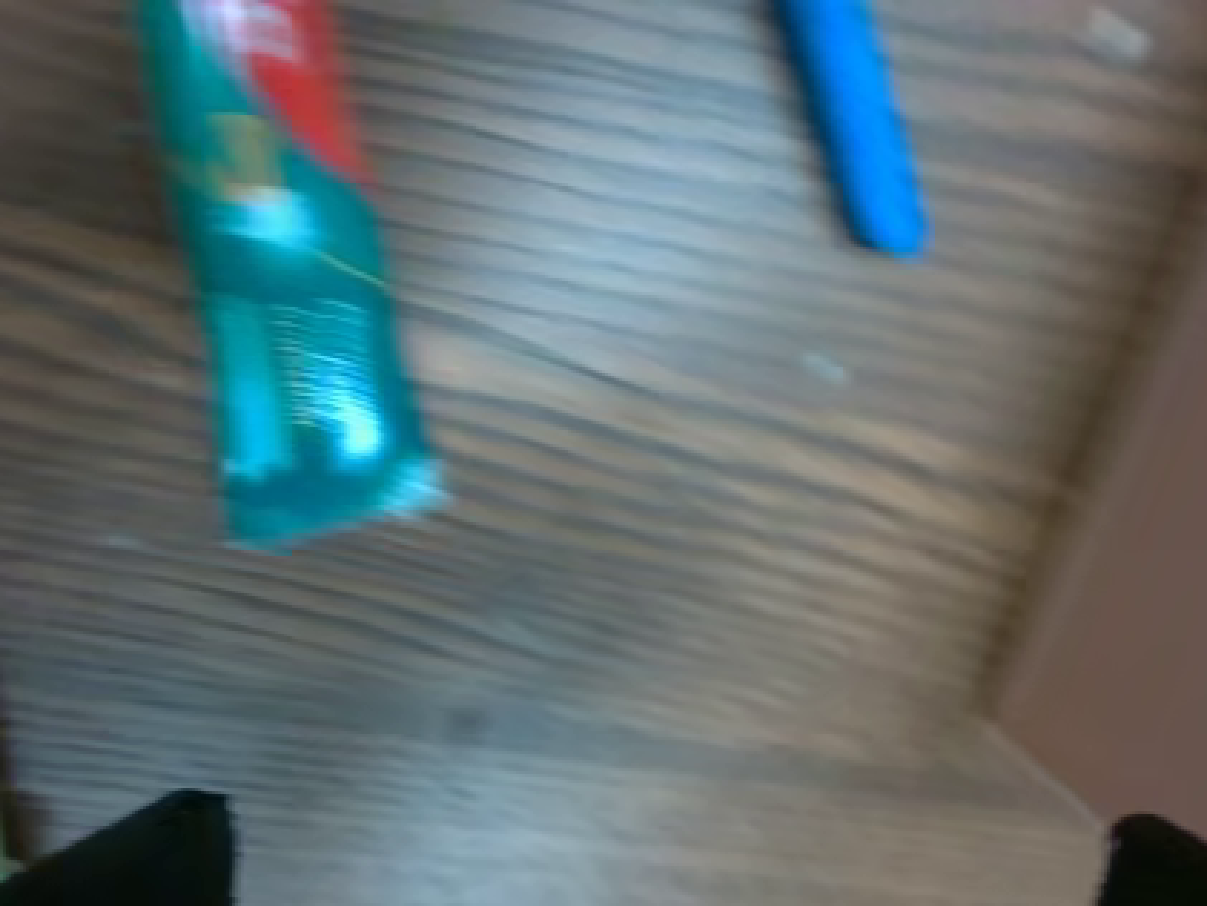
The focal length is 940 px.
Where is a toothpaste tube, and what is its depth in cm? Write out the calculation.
Location: (325, 445)
Edges: (192, 276), (378, 242)
Apparent size = sqrt((378 - 192)^2 + (276 - 242)^2) = 189 px
Physical size ≈ 2.7 cm
Depth = focal length * physical size / apparent size = 940 * 2.7 / 189 = 13.4 cm
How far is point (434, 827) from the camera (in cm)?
18.6
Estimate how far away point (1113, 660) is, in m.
0.189
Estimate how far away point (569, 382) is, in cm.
16.6
